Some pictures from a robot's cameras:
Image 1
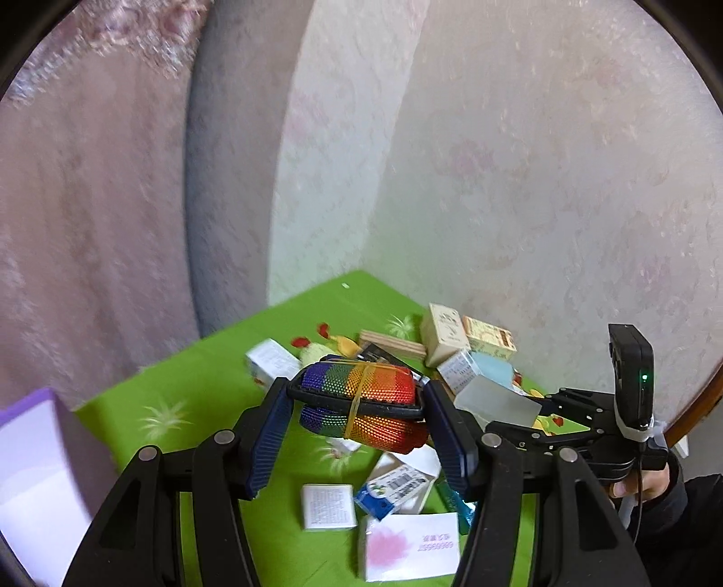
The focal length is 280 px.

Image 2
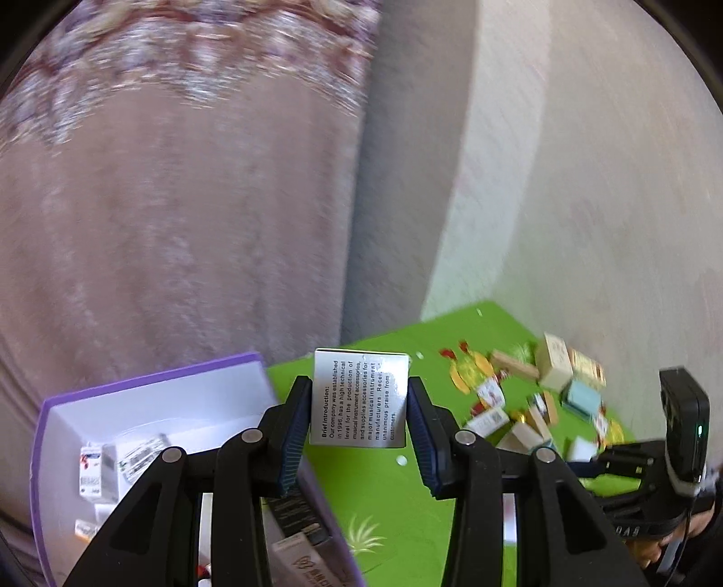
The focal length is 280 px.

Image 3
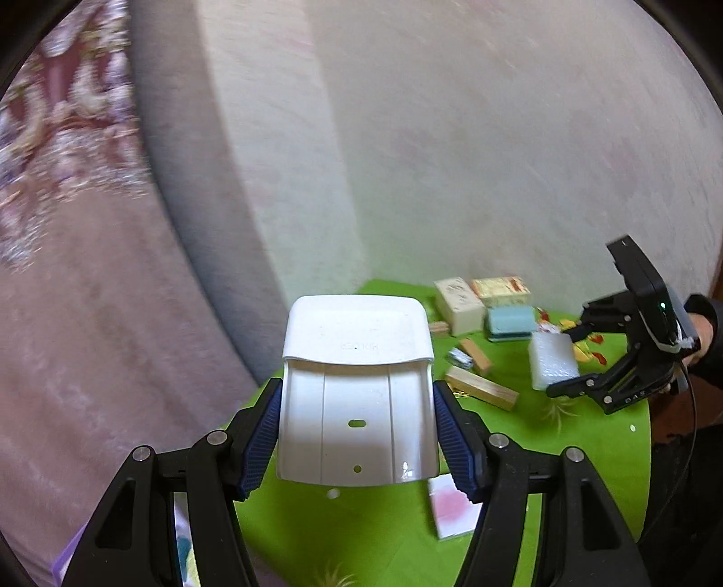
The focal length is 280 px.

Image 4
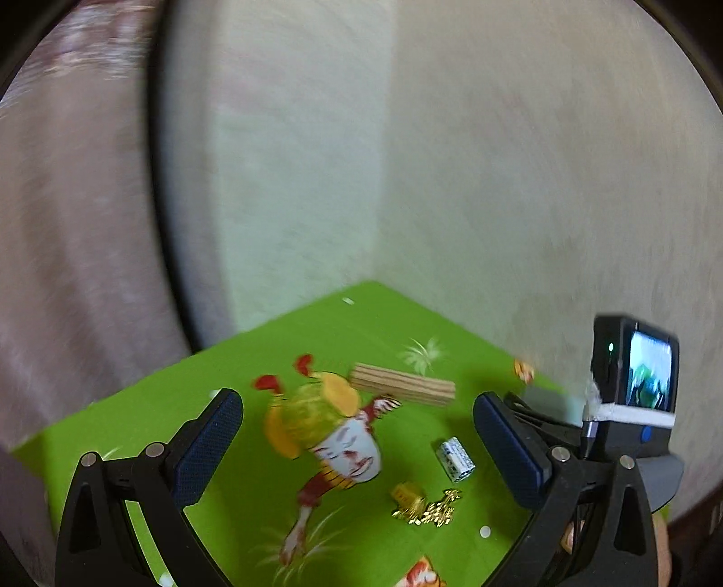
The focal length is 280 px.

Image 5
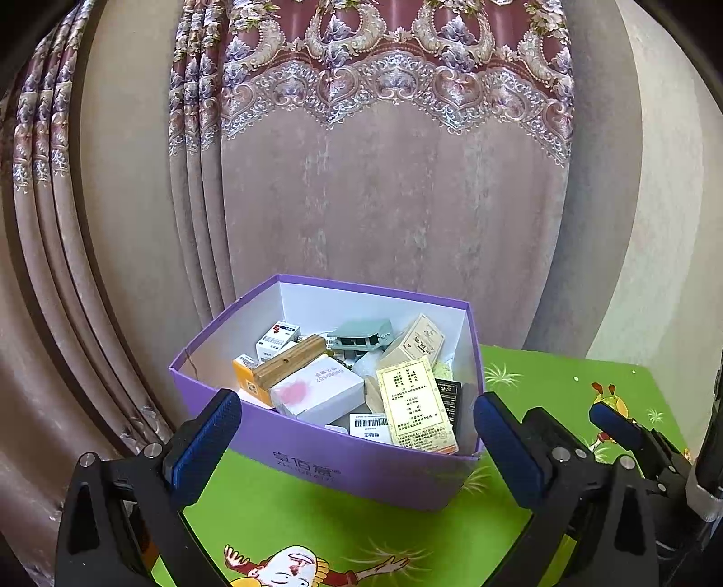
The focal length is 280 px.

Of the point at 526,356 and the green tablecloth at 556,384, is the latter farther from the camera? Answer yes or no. No.
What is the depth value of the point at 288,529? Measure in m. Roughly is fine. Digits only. 0.22
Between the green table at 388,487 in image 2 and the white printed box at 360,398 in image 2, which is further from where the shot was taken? green table
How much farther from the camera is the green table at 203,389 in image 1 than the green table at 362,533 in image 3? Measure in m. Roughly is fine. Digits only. 0.06
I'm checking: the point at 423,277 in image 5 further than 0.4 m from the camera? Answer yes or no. Yes.
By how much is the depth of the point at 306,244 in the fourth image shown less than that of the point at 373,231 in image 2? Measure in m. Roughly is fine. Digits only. 0.26
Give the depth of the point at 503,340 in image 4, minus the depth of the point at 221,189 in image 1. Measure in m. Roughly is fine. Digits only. -0.07
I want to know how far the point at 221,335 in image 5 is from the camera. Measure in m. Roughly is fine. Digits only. 0.33
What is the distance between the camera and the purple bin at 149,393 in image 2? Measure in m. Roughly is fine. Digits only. 0.23
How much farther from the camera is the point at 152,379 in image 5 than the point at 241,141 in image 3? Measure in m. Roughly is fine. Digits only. 0.37
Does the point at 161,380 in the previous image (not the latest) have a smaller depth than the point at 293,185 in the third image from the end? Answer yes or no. Yes.
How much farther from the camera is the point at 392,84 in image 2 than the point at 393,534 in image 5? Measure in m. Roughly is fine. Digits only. 0.18
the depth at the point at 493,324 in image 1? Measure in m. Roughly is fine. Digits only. 0.46
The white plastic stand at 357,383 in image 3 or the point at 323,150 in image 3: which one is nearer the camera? white plastic stand at 357,383 in image 3
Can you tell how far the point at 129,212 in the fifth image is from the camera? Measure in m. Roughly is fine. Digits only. 0.51
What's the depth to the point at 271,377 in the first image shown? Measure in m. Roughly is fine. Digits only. 0.29
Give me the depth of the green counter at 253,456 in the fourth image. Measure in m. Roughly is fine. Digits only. 0.20
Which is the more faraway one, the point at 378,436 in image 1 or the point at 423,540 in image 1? point at 423,540 in image 1
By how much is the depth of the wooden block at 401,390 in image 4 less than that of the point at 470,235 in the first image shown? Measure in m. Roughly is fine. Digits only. 0.17
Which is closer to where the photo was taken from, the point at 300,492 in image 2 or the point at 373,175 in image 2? point at 300,492 in image 2
